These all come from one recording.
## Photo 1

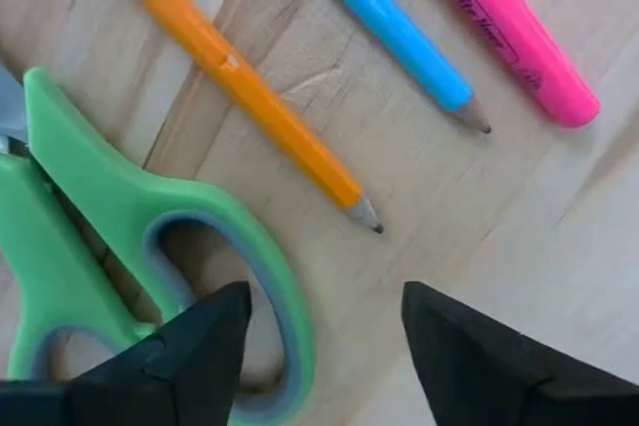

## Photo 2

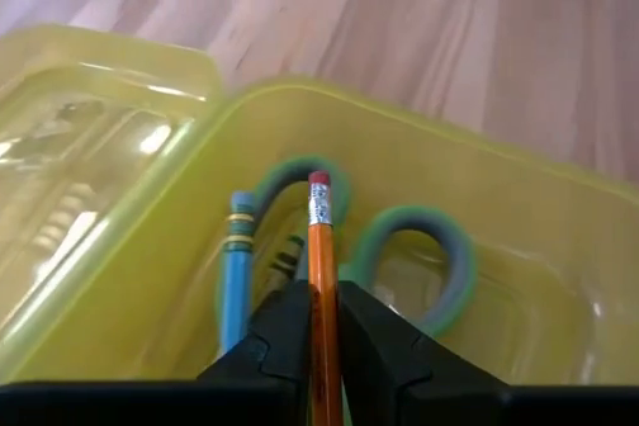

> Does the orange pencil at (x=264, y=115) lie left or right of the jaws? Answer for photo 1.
left
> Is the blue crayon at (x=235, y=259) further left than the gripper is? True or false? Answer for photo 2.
true
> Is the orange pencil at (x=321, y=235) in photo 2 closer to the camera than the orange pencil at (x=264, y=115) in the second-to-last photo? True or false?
false
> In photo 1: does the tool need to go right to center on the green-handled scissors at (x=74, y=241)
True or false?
false
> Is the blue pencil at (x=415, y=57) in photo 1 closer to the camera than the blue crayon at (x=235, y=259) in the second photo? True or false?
true
